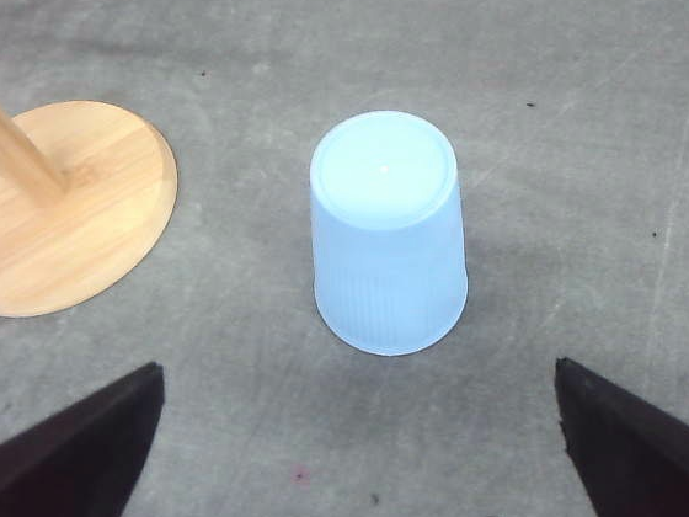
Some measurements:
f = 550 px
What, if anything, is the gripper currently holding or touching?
The gripper is not holding or touching anything.
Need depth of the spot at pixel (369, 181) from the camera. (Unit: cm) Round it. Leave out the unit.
21
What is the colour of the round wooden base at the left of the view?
Light brown
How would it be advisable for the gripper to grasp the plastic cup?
Gently, by its opposite sides
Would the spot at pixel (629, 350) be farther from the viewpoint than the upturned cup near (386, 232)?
Yes
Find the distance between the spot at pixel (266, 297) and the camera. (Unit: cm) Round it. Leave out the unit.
31
